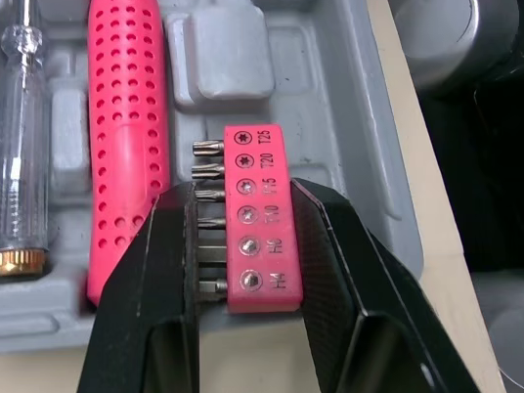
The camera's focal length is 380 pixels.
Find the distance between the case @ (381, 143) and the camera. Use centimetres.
10.4 cm
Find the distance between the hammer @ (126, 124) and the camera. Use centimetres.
9.9 cm
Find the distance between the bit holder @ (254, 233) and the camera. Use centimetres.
8.9 cm
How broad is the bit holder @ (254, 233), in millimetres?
16 mm
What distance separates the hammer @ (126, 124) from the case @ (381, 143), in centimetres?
6.8 cm
